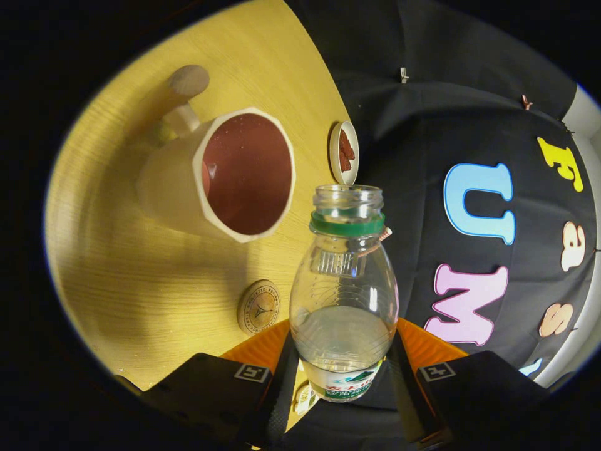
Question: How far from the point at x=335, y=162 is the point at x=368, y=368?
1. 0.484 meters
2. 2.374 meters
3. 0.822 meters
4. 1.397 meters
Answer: 1. 0.484 meters

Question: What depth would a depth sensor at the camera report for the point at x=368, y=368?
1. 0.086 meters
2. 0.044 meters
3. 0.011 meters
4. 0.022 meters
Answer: 1. 0.086 meters

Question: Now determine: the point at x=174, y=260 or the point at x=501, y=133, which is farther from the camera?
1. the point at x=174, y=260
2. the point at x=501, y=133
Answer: 2. the point at x=501, y=133

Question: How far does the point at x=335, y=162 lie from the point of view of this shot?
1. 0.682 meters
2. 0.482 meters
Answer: 2. 0.482 meters

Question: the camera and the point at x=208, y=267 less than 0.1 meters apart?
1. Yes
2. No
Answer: 2. No

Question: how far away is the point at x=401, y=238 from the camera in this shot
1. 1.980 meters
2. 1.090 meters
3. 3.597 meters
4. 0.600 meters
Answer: 4. 0.600 meters

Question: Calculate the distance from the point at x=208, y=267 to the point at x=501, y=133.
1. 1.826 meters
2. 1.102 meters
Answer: 2. 1.102 meters

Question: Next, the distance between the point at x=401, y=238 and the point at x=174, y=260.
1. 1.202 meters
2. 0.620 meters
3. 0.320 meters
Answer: 2. 0.620 meters

